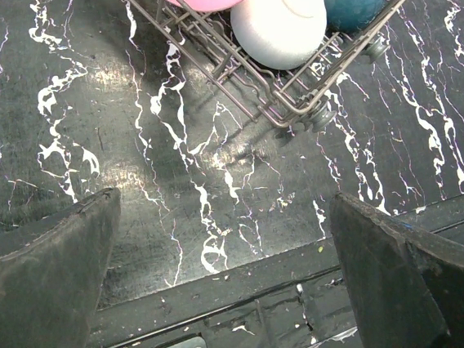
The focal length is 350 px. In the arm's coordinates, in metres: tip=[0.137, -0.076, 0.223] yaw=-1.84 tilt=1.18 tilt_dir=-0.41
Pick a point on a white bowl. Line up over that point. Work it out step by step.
White bowl: pixel (281, 16)
Going straight down, the gripper lands at: (156, 231)
Offset right in the picture ≈ 0.109 m
Offset up in the picture ≈ 0.220 m
Picture right, in the arm's axes = (cos(yaw), sin(yaw)) = (cos(-1.84), sin(-1.84)) = (-0.266, -0.964)
Picture up, in the arm's axes = (-sin(yaw), cos(yaw)) = (0.964, -0.266)
Move = offset right × picture right + offset up × picture up = 0.109 × (-0.266, -0.964) + 0.220 × (0.964, -0.266) = (0.183, -0.164) m
Target = tip + move = (0.137, -0.076) + (0.183, -0.164) = (0.320, -0.240) m
Distance to move = √(0.183² + (-0.164)²) = 0.246 m
Already lined up (within 0.02 m)? 0.246 ≥ 0.02, so no
